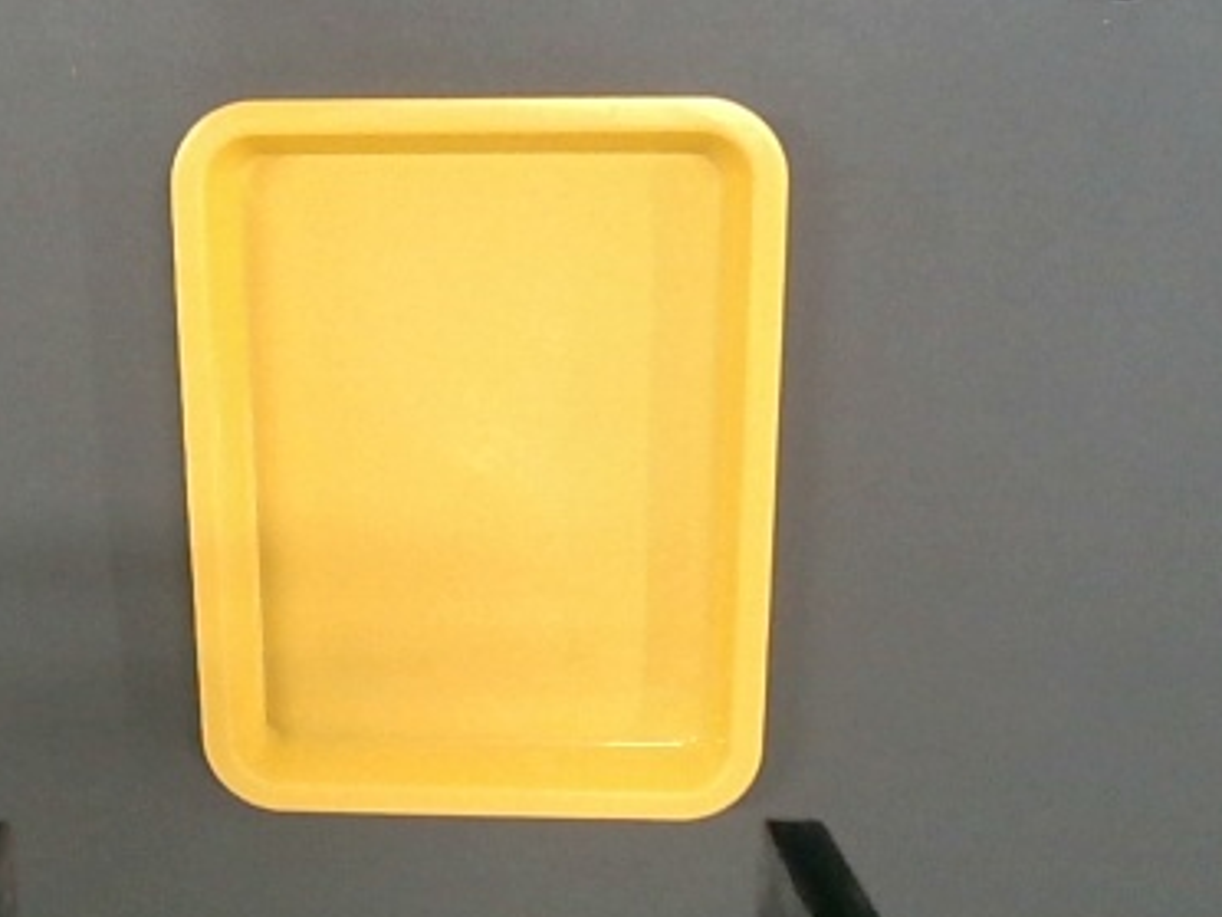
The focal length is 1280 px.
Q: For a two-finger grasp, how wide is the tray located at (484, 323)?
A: 10.4 inches
